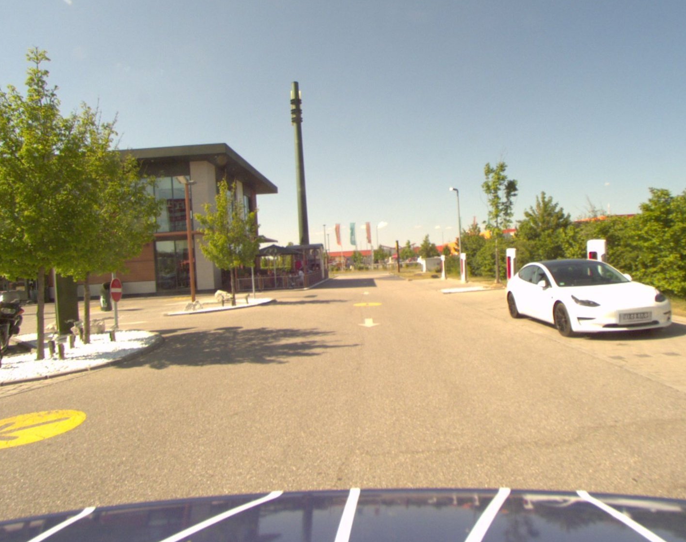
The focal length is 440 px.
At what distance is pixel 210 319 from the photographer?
14928mm

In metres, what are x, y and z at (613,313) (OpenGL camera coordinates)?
(4.69, -0.74, -7.53)

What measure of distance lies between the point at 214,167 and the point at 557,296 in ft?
86.9

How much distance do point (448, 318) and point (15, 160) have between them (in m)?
9.90

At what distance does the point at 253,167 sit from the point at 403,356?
29.1 m

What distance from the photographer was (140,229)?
9.01 metres

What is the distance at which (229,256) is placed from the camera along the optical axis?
17573 millimetres

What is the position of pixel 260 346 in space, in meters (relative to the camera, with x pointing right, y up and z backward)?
(-1.69, -1.56, -9.22)

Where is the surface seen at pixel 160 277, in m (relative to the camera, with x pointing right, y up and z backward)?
(-12.14, -0.42, -29.79)

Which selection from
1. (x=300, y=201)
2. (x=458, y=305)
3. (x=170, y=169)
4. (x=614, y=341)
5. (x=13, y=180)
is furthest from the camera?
(x=300, y=201)

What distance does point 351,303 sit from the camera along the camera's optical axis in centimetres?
1770

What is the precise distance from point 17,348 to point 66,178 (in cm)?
547

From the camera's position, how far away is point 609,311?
757 cm

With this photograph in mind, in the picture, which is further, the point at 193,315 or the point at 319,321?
the point at 193,315

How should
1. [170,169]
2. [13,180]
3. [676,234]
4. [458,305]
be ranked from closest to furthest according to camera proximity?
[13,180] → [676,234] → [458,305] → [170,169]

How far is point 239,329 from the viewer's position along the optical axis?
1201 cm

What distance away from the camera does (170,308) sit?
68.6 ft

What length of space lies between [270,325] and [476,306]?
7055 millimetres

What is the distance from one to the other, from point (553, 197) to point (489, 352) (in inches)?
1035

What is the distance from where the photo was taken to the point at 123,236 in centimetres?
967

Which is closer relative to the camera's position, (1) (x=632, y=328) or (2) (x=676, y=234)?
(1) (x=632, y=328)

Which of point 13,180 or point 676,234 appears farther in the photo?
point 676,234

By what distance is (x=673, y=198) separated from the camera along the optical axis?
467 inches
